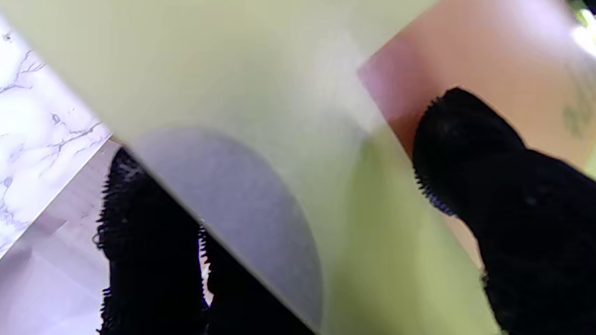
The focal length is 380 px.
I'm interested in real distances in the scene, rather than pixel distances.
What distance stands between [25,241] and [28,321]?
0.304 feet

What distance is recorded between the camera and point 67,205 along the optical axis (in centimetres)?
53.5

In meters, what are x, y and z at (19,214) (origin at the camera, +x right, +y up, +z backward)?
(-0.280, -0.048, -0.425)

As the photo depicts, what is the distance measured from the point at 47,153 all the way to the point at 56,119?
1.69 inches

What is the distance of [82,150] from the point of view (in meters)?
0.448

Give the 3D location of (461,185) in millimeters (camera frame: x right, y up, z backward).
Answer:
(31, -3, -69)

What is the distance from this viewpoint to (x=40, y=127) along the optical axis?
14.28 inches

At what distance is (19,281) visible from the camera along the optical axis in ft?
1.586

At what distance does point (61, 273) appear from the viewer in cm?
50.7

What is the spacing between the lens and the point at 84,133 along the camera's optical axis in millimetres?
428

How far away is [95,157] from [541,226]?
597 millimetres

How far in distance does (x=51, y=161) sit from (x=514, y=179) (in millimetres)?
446

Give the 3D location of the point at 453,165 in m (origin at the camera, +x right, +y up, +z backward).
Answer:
(0.031, 0.000, -0.073)

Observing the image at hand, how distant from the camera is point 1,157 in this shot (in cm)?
34.5

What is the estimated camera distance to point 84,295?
51.0 cm

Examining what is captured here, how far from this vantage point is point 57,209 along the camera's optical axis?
52.7cm
